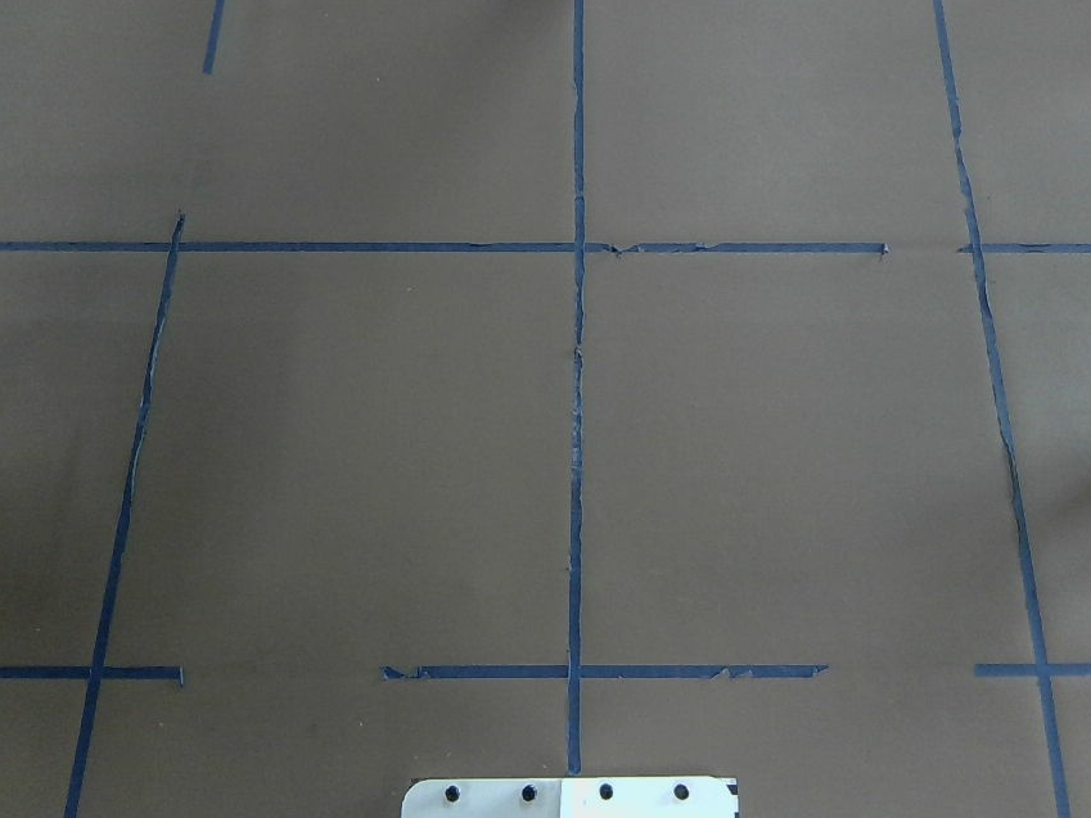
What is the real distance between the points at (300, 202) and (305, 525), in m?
0.33
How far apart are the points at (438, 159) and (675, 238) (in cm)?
26.1
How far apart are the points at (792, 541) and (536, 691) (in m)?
0.26
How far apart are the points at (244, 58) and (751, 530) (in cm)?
73.1
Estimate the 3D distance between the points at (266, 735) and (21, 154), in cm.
64.7
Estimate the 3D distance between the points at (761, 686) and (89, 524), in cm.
60.7
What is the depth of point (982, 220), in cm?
90.7
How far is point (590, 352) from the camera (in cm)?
85.7
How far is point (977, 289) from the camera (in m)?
0.89
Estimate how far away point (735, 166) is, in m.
0.93
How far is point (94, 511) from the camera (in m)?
0.80
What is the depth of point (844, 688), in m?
0.76
